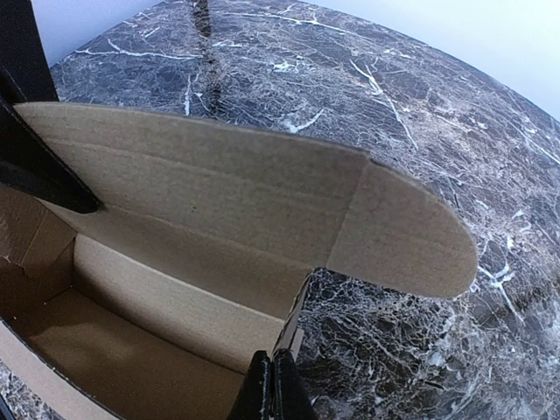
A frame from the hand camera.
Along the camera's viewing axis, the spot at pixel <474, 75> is 36.7cm out.
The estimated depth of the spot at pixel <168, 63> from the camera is 36.3cm.
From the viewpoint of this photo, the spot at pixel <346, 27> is 42.2cm away.
